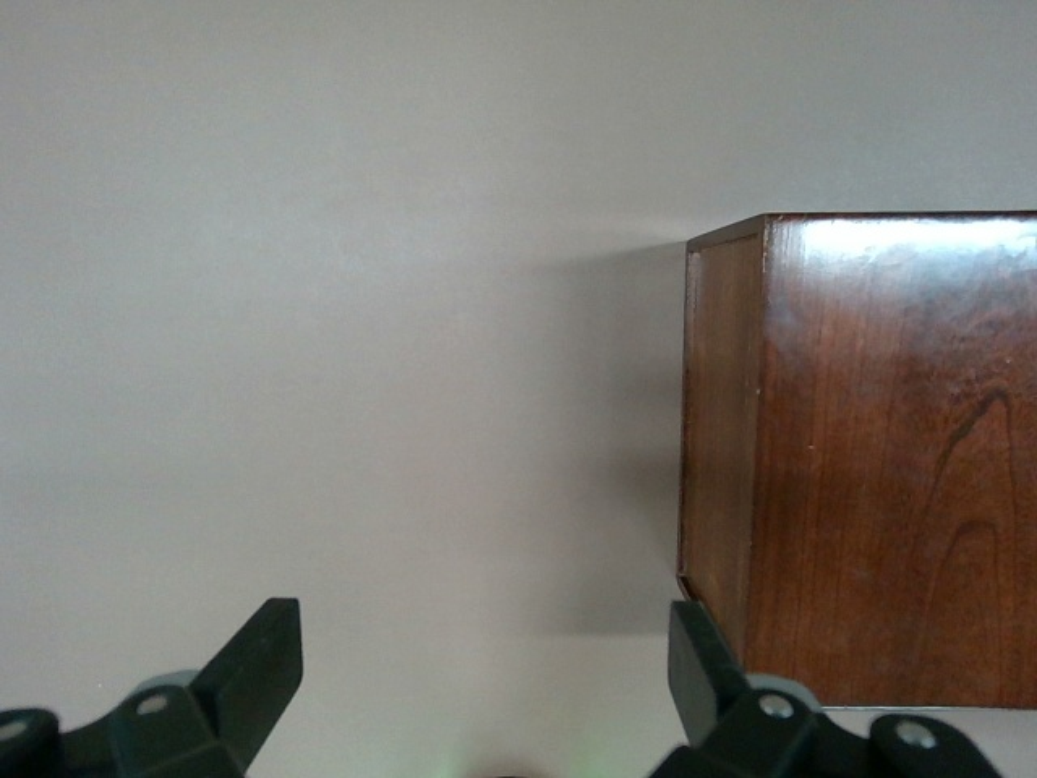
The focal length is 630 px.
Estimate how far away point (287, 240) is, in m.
0.607
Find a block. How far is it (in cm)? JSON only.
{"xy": [859, 436], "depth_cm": 41.2}
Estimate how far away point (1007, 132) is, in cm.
58.0
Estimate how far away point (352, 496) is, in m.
0.645
